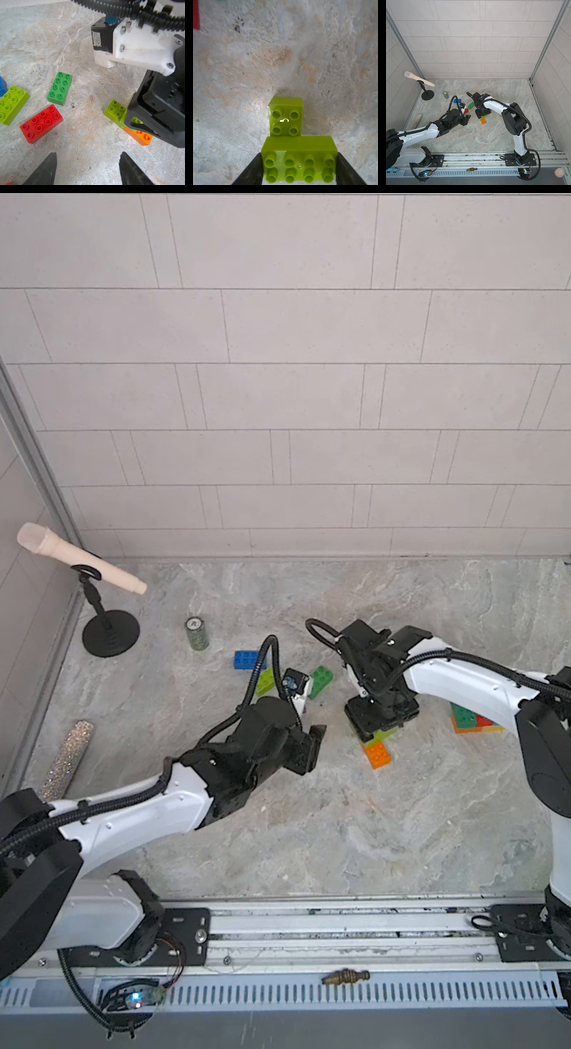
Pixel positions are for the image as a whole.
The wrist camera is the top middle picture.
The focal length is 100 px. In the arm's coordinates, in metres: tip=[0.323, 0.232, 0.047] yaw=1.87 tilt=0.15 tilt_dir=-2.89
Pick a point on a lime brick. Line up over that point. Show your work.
Lime brick: pixel (298, 166)
Spot straight below the gripper: (298, 156)
Error right in the image ≈ 0.000 m
Error up in the image ≈ -0.002 m
Image right, in the arm's axes = (cos(yaw), sin(yaw)) = (cos(1.87), sin(1.87)) = (-0.295, 0.956)
Image up, in the arm's axes = (-sin(yaw), cos(yaw)) = (-0.956, -0.295)
Move = error right × image right + error up × image up = 0.000 × (-0.295, 0.956) + (-0.002) × (-0.956, -0.295) = (0.002, 0.001) m
New position = tip + move = (0.323, 0.232) + (0.002, 0.001) = (0.325, 0.233) m
Distance to move = √(0.002² + 0.001²) = 0.002 m
Lined up already (within 0.02 m)? 0.002 < 0.02, so yes
